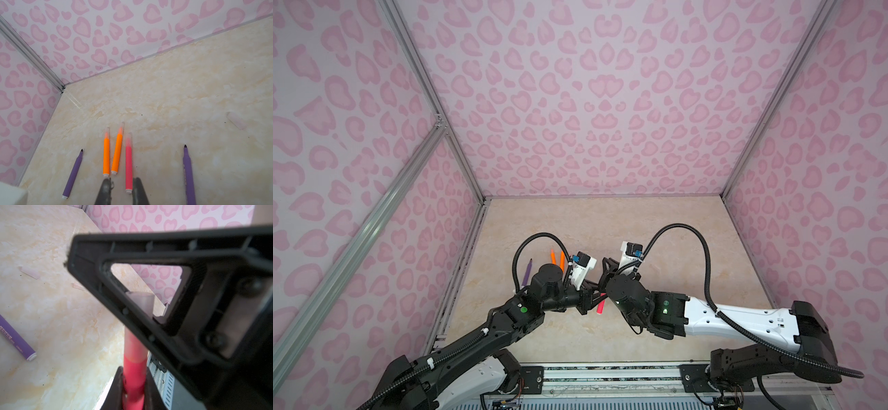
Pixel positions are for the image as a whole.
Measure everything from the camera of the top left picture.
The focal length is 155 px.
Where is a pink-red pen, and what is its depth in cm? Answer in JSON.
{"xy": [129, 167], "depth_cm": 36.0}
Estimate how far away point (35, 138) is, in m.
0.686
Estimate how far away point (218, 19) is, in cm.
50.8
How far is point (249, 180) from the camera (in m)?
0.260
